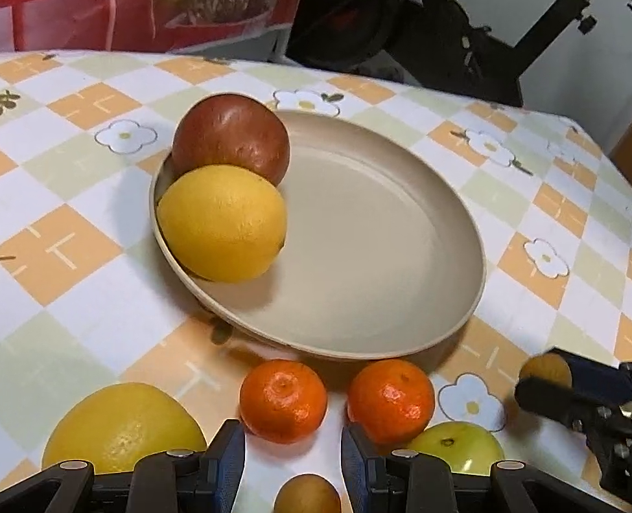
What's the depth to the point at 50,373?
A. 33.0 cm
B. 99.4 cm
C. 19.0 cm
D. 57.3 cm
C. 19.0 cm
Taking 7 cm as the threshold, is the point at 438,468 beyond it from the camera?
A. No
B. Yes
B. Yes
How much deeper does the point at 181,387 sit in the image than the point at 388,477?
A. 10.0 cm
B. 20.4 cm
A. 10.0 cm
